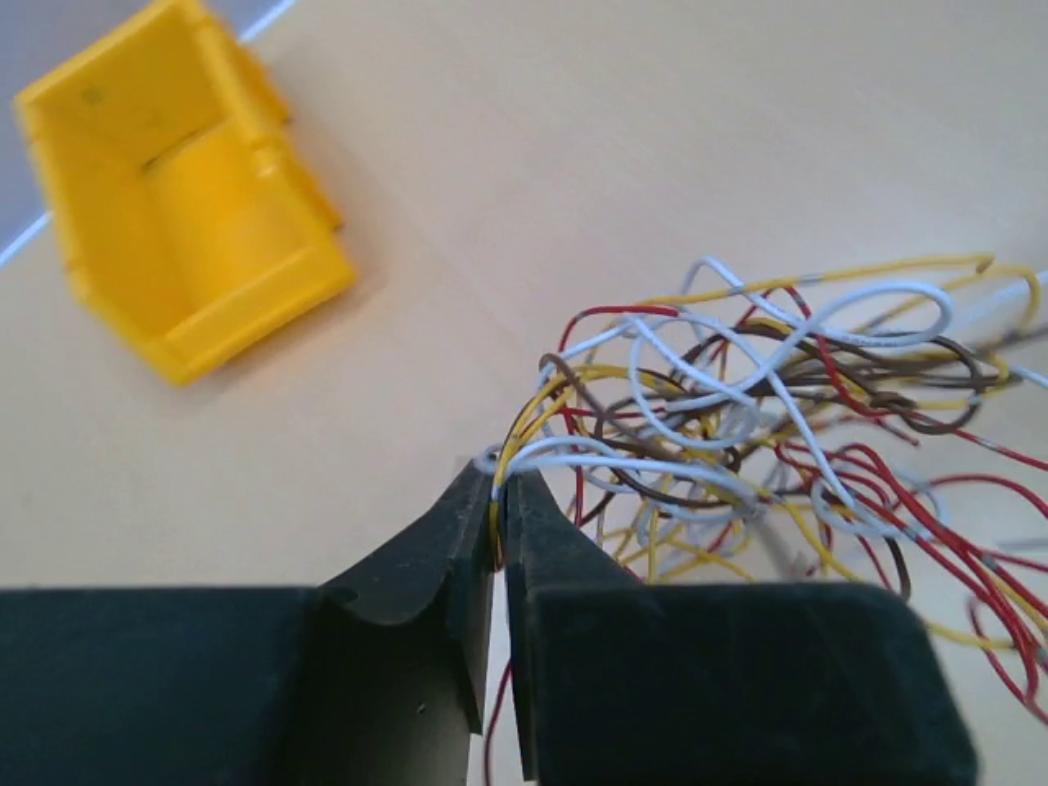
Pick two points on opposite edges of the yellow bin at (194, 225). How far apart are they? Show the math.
Actual size ~ 18.4 cm
Edges: (89, 49), (263, 334)
Size in pixels = sqrt((263 - 89)**2 + (334 - 49)**2) = 334 px
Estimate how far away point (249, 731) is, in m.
0.036
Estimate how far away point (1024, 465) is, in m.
0.266
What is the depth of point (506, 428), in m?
0.326
